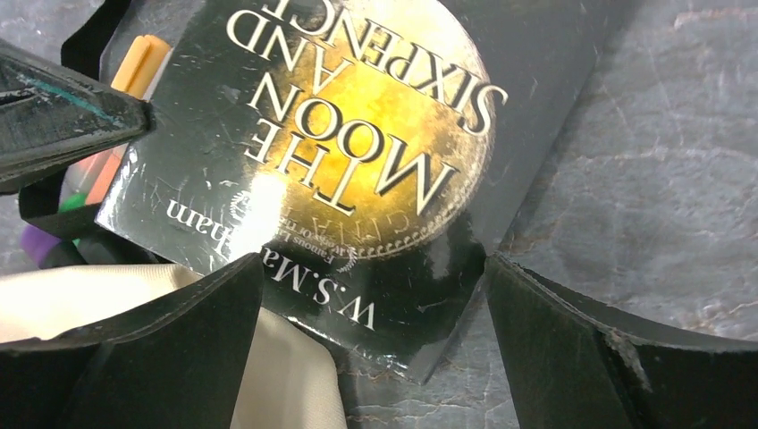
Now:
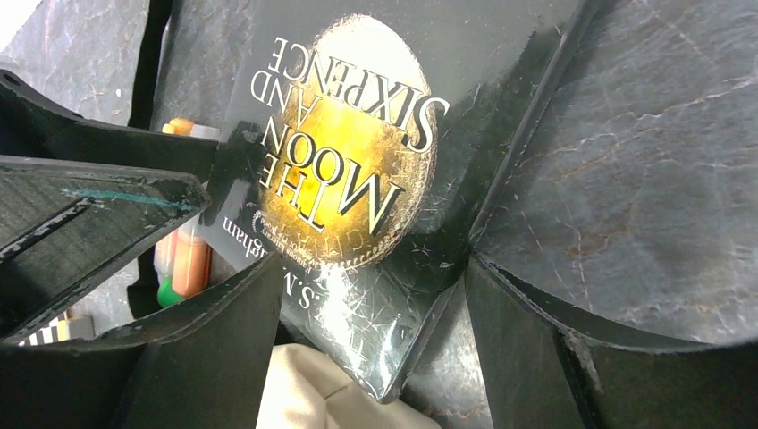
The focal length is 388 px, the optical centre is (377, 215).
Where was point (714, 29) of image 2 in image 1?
[638, 112]
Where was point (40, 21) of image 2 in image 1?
out of view
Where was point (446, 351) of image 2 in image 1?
hidden
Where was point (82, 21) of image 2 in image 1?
out of view
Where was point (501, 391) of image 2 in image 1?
on the gripper
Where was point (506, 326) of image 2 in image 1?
on the gripper
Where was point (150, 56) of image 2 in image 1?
out of view
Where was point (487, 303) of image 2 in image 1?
on the gripper
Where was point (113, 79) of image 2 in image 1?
out of view
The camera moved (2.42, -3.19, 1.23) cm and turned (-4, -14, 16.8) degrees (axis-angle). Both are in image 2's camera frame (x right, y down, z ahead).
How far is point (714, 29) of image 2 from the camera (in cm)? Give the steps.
Same point in image 1: (638, 112)
Lens distortion: small
Corrected for the turn = (638, 112) rotated by (4, 14, -16.8) degrees = (756, -51)
Disparity in y = -51 − 29 = -80 px
Pixels from centre = -51 − 215 = -266 px
Depth = (focal length × move down − pixels from centre × move ahead) ÷ disparity = (388 × (-3.19) − (-266) × 1.23) ÷ (-80) = (-1237.72 − (-327.18)) ÷ (-80) = -910.54 ÷ (-80) = 11.4 cm
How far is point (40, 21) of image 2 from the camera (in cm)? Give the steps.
Same point in image 1: out of view, so can't triangulate
Depth by eye ≈ 45.5 cm
